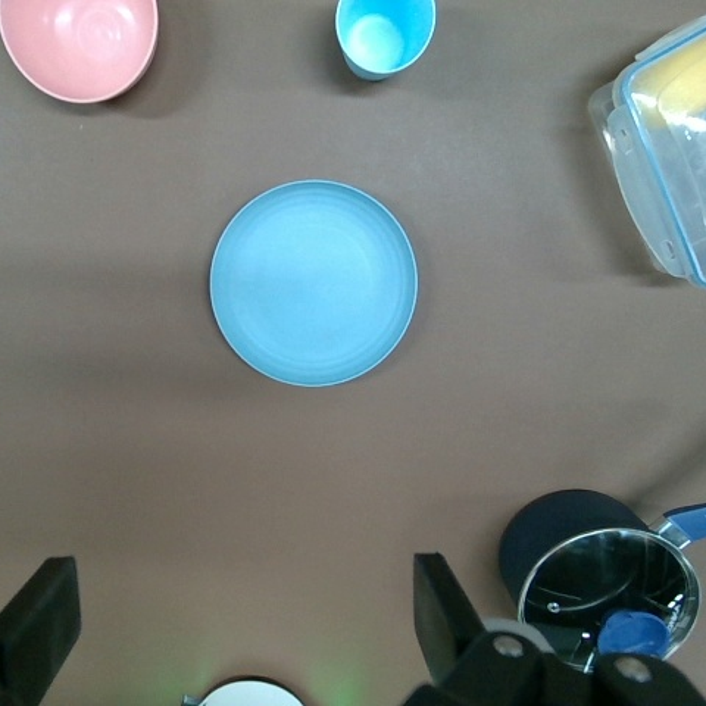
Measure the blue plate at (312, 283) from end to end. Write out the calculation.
Real span ≈ 20.3 cm
Opposite edges: (209, 283), (418, 283)
Apparent span = 418 - 209 = 209 px
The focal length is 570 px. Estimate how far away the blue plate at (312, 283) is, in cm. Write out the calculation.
Depth = focal length × real span / apparent span = 570 × 20.3 / 209 = 55.4 cm
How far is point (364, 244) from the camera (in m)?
0.552
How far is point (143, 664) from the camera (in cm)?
69.7
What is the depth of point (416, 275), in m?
0.547
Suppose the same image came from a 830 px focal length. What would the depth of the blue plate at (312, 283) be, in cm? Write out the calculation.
Depth = focal length × real span / apparent span = 830 × 20.3 / 209 = 80.6 cm
